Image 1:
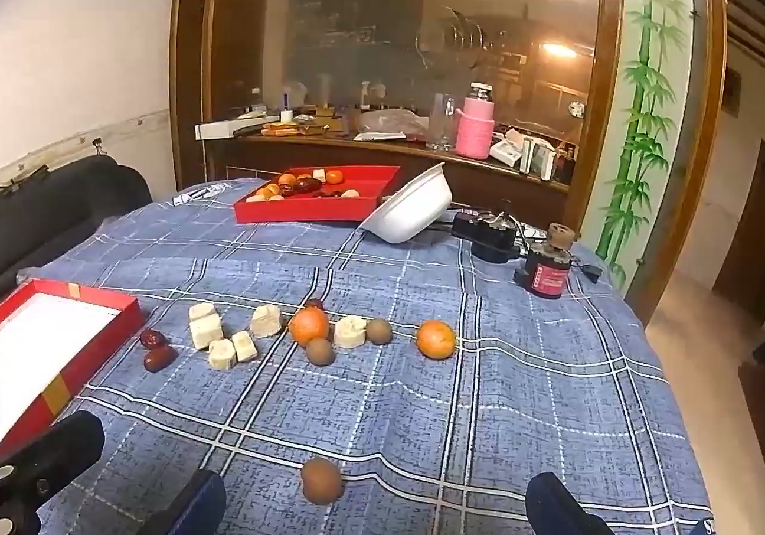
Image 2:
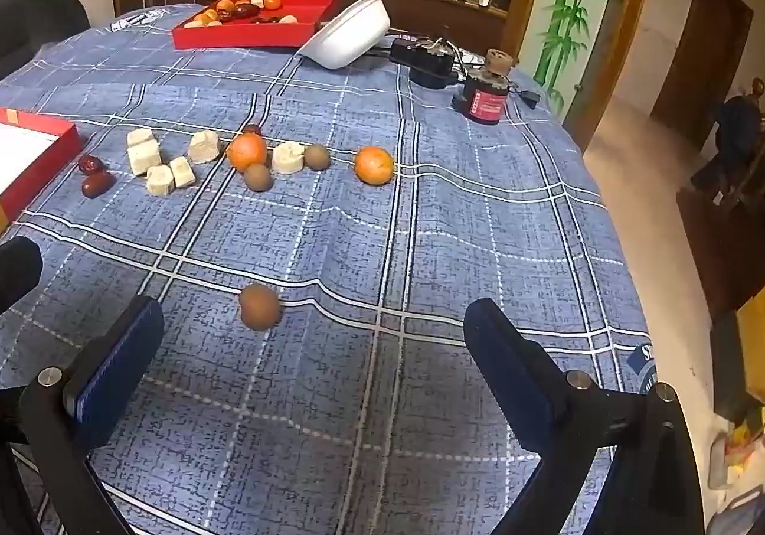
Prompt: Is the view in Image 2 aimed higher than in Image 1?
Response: No

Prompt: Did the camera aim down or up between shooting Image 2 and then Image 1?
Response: Up

